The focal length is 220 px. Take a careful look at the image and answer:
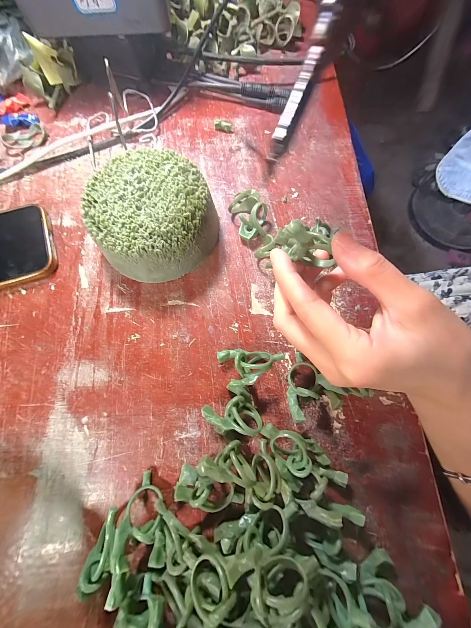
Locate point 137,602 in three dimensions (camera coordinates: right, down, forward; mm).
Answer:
(-61, 179, 136)

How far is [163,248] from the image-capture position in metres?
0.168

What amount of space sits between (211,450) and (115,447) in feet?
0.237

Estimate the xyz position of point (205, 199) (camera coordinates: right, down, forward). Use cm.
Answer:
(-2.4, -9.2, 17.6)

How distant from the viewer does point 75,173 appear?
23.2cm

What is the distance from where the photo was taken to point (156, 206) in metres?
0.169

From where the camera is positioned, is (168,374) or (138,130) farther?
(138,130)

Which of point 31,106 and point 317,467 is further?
point 31,106

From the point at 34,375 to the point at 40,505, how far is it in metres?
0.092

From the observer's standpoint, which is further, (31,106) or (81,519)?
(31,106)

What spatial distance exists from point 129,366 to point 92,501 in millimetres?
95

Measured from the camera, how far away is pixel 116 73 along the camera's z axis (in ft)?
0.800

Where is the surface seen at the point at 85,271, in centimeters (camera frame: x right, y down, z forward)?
(-13.9, -4.0, 20.3)

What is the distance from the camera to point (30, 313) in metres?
0.191

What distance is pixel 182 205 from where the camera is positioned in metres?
0.168

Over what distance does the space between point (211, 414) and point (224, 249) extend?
0.144 m

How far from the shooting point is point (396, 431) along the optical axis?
0.170m

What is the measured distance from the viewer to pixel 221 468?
14.0cm

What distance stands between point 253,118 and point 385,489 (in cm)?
37.8

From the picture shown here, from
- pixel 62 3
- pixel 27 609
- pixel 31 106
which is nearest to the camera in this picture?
pixel 27 609

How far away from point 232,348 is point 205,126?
256 mm

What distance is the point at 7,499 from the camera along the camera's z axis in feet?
0.509

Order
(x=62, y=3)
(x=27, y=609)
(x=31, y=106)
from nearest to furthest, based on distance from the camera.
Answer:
(x=27, y=609)
(x=62, y=3)
(x=31, y=106)
